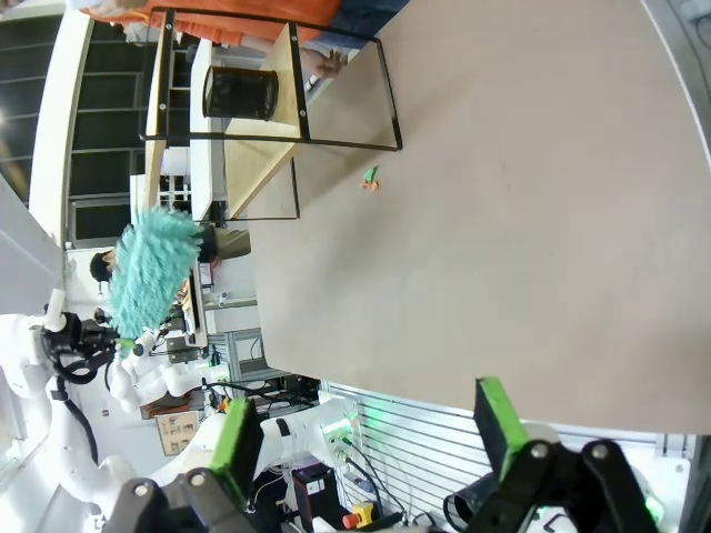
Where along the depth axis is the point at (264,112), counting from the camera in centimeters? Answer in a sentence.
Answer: It's about 56.4 centimeters away.
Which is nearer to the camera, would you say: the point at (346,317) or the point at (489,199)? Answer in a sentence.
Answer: The point at (489,199) is in front.
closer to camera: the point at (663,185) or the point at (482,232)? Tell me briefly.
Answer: Closer: the point at (663,185)
